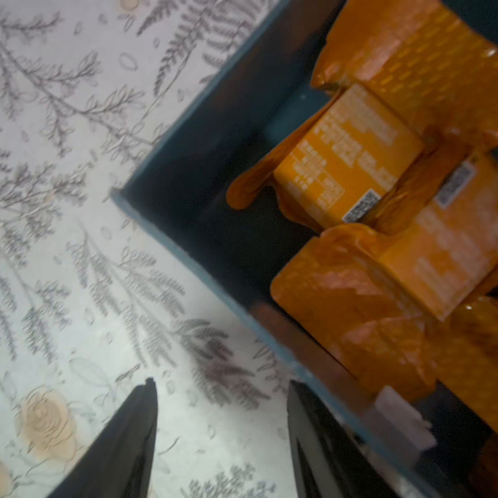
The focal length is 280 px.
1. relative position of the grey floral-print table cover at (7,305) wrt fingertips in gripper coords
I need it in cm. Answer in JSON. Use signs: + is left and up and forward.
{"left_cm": 10.4, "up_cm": 0.2, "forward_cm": 4.6}
